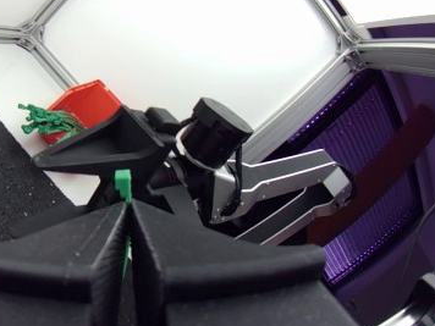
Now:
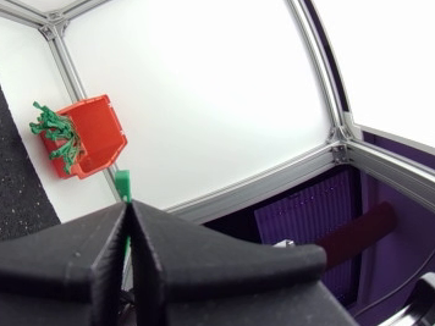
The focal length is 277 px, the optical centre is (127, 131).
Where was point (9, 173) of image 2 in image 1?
[13, 180]
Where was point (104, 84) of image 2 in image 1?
[97, 72]
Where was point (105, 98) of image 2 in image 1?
[99, 83]
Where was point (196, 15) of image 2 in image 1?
out of view
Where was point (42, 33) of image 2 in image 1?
[21, 46]
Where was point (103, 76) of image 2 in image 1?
[93, 65]
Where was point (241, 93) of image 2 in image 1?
[232, 33]
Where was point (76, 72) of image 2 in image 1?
[65, 69]
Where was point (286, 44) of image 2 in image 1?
out of view
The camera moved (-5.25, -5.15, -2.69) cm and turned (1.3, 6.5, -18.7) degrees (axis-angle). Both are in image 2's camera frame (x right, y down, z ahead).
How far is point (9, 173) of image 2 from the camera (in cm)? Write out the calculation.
Same point in image 1: (13, 180)
Lens distortion: too large to triangulate
Depth ~ 41.4 cm
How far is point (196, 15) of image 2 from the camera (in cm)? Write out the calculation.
Same point in image 1: out of view, so can't triangulate
Depth ~ 75.6 cm
